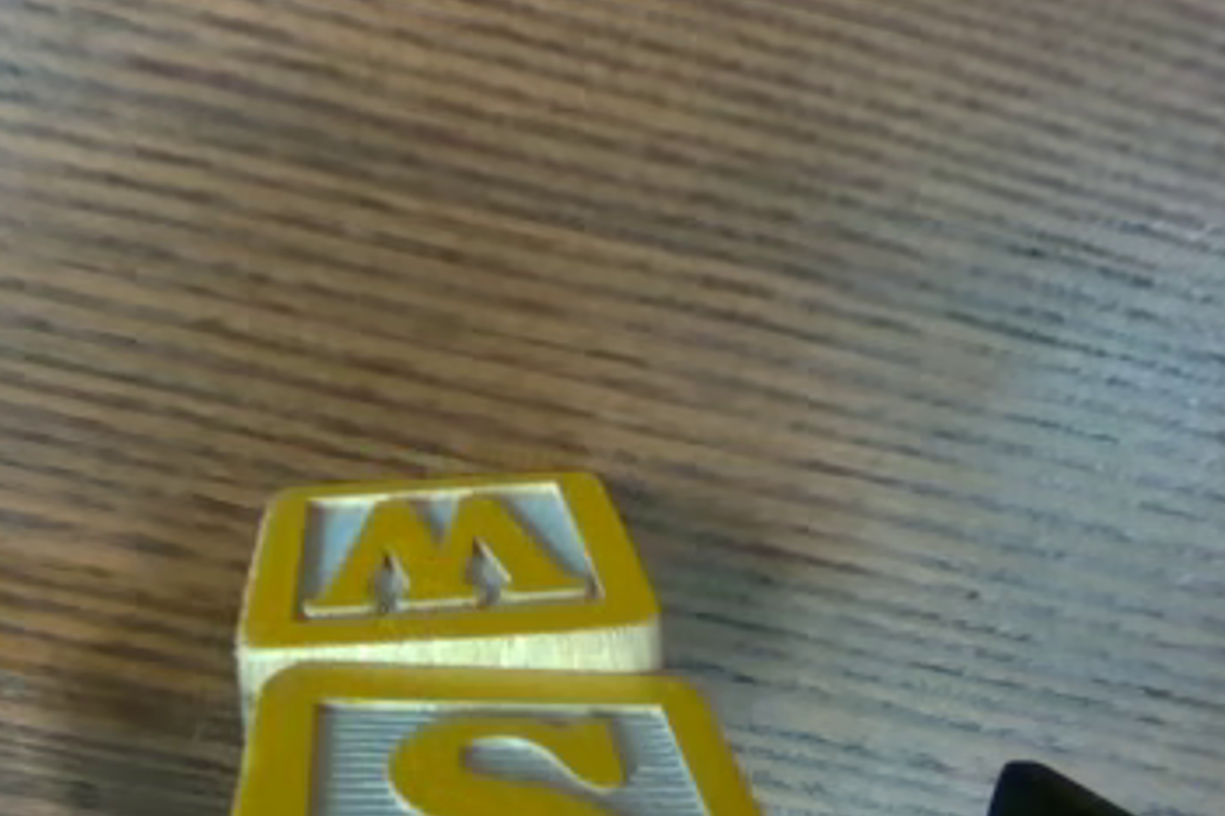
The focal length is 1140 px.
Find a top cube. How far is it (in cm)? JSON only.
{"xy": [467, 572], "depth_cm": 8.8}
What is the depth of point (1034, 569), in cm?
11.2
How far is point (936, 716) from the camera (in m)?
0.12
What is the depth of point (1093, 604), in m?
0.11
